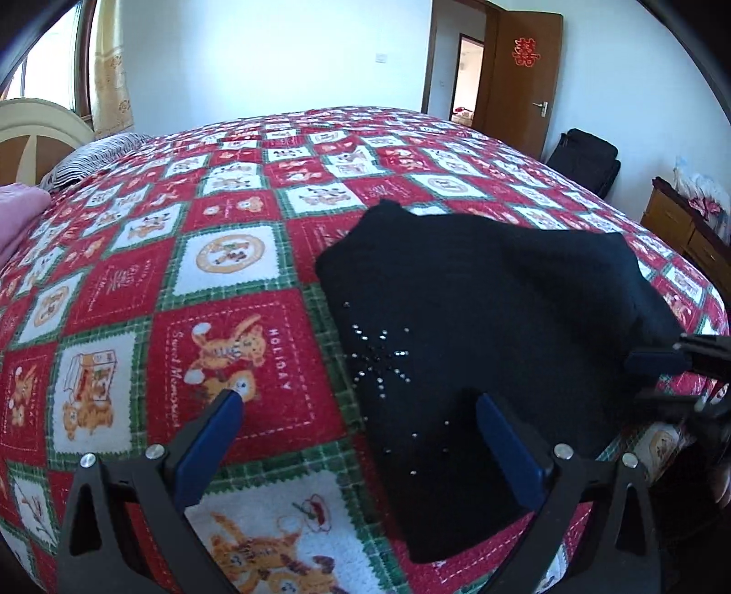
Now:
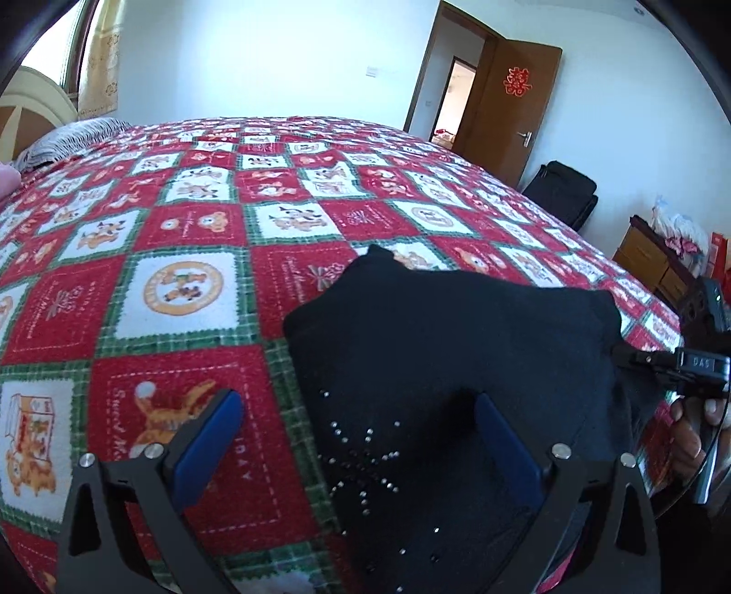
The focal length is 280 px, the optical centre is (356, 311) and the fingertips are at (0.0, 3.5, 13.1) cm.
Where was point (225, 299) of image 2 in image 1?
[267, 258]
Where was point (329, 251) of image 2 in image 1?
[353, 218]
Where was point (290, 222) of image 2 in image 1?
[318, 199]
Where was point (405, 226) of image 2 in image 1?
[422, 194]
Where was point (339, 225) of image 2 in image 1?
[362, 198]
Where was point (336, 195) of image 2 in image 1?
[358, 175]
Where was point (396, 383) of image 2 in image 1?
[409, 301]
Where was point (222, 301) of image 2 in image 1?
[265, 260]
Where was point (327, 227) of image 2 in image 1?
[351, 200]
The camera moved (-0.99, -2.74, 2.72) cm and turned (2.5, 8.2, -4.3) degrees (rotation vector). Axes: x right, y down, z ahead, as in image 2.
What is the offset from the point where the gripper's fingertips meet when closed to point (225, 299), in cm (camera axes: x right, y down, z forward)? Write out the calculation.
Same point in image 1: (267, 258)
Lens distortion: too large to triangulate
Depth by eye ≈ 15.0 cm
Right of the camera ≈ -7.6 cm
Down from the camera ≈ -0.7 cm
Offset = (right, down, depth) - fingertips = (-7.6, -0.7, 15.0) - (0.0, 3.5, 13.1) = (-7.6, -4.2, 1.9) cm
Is that point where the fingertips would close? no
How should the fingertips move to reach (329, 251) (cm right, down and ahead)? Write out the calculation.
Same point in image 1: (353, 218)
Lens distortion: too large to triangulate
Depth by eye ≈ 21.8 cm
Right of the camera ≈ -2.2 cm
Down from the camera ≈ -4.8 cm
Offset = (right, down, depth) - fingertips = (-2.2, -4.8, 21.8) - (0.0, 3.5, 13.1) = (-2.2, -8.3, 8.7) cm
Is that point where the fingertips would close? no
